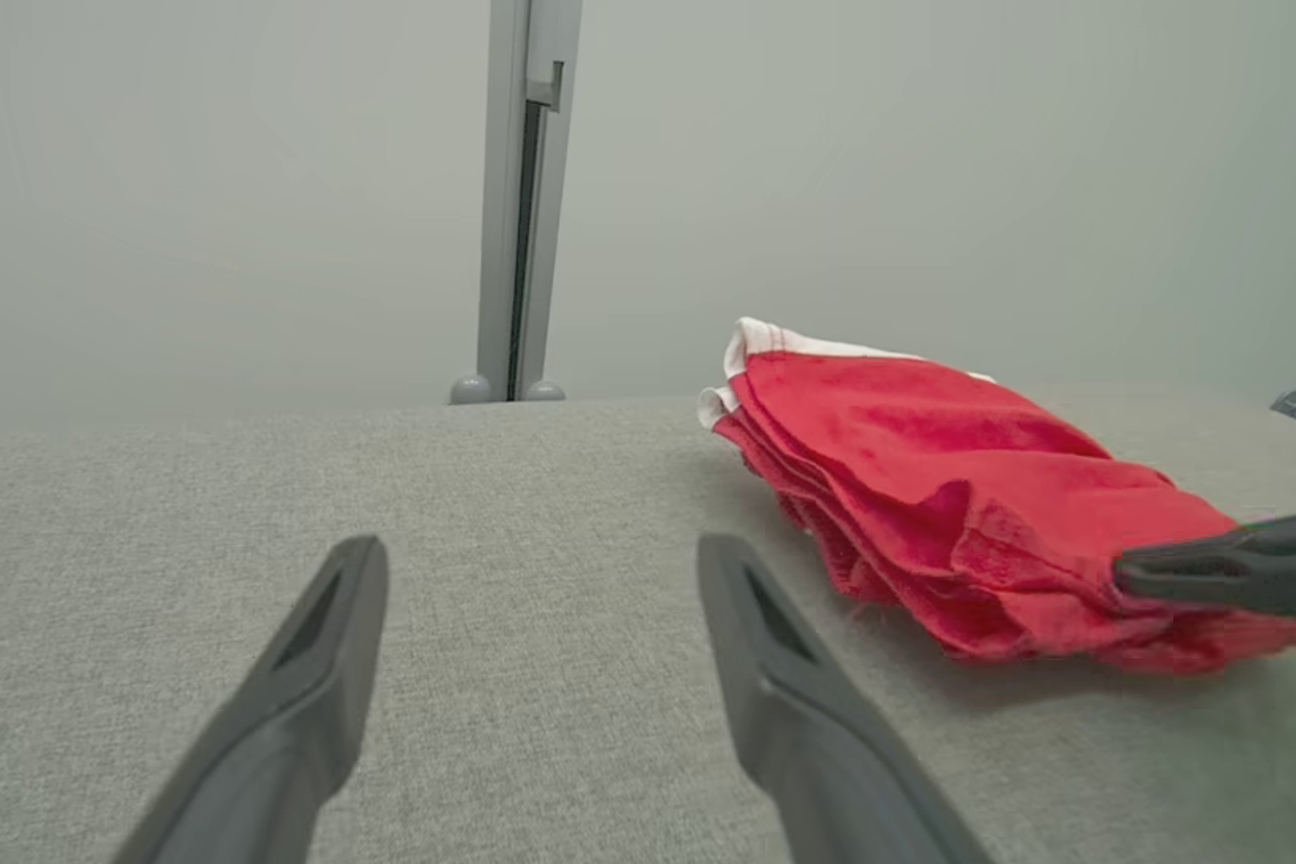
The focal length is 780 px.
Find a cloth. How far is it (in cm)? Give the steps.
Location: (968, 509)
Opposite edges: (727, 380), (1231, 661)
Apparent size = sqrt((1231 - 727)^2 + (661 - 380)^2) = 577 px
True size: about 18.6 cm
Distance from the camera = focal length * true size / apparent size = 780 * 18.6 / 577 = 25.1 cm
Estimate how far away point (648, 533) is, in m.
0.30
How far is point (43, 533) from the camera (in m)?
0.27
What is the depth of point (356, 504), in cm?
30.1
